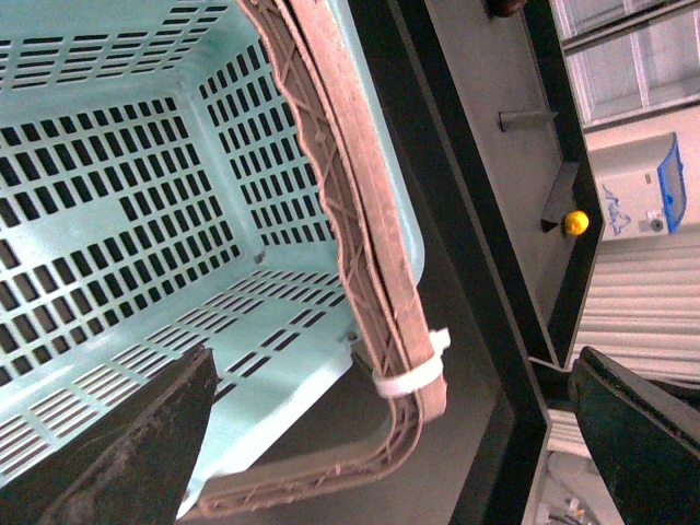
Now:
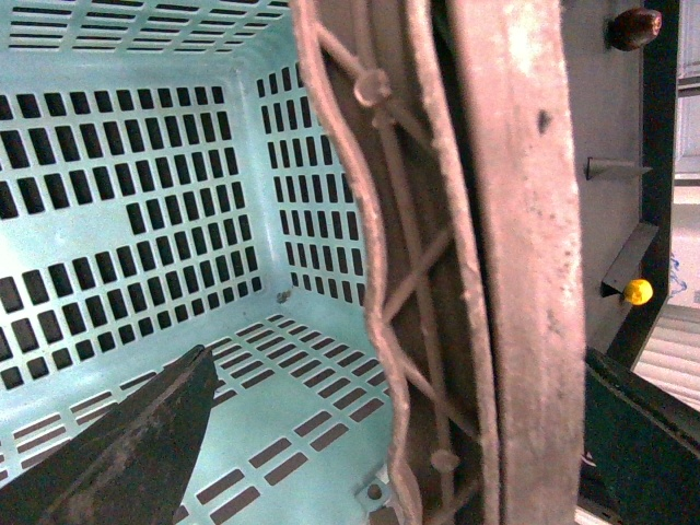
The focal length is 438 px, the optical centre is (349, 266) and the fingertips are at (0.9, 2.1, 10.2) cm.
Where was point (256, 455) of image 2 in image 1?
[263, 342]
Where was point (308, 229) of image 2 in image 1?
[266, 193]
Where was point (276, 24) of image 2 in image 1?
[205, 37]
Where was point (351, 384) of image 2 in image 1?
[324, 291]
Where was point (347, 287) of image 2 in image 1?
[306, 229]
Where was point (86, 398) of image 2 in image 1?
[122, 352]
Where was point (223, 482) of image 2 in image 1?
[244, 359]
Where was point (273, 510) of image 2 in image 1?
[283, 360]
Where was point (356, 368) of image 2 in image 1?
[326, 282]
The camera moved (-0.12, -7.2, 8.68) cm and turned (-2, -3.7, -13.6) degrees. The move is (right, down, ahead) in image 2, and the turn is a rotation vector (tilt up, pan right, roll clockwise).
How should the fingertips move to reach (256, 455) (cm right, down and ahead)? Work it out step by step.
Same point in image 1: (263, 342)
Lens distortion: small
Corrected for the turn = (263, 342) rotated by (2, 3.7, 13.6) degrees = (279, 307)
Disparity in y = 307 - 455 = -148 px
Pixels from centre = 307 - 266 = 41 px
Depth = (focal length * move down - pixels from centre * move ahead) / disparity = (438 * (-7.2) - 41 * 8.68) / (-148) = (-3153.6 - 355.88) / (-148) = -3509.48 / (-148) = 23.7 cm
Right of the camera = (x - centre x) * depth / focal length = (256 - 349) * 23.7 / 438 = -5.0 cm
Down from the camera = (y - centre y) * depth / focal length = (455 - 266) * 23.7 / 438 = 10.2 cm
Offset = (right, down, depth) - fingertips = (-5.0, 10.2, 23.7) - (0.9, 2.1, 10.2) = (-5.9, 8.1, 13.5) cm
Would the fingertips close on that exact spot? no
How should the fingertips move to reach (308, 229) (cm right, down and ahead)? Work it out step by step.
Same point in image 1: (266, 193)
Lens distortion: small
Corrected for the turn = (266, 193) rotated by (2, 3.7, 13.6) degrees = (315, 164)
Disparity in y = 164 - 229 = -65 px
Pixels from centre = 164 - 266 = -102 px
Depth = (focal length * move down - pixels from centre * move ahead) / disparity = (438 * (-7.2) - (-102) * 8.68) / (-65) = (-3153.6 - (-885.36)) / (-65) = -2268.24 / (-65) = 34.9 cm
Right of the camera = (x - centre x) * depth / focal length = (308 - 349) * 34.9 / 438 = -3.3 cm
Down from the camera = (y - centre y) * depth / focal length = (229 - 266) * 34.9 / 438 = -2.9 cm
Offset = (right, down, depth) - fingertips = (-3.3, -2.9, 34.9) - (0.9, 2.1, 10.2) = (-4.2, -5.0, 24.7) cm
Would the fingertips close on that exact spot? no
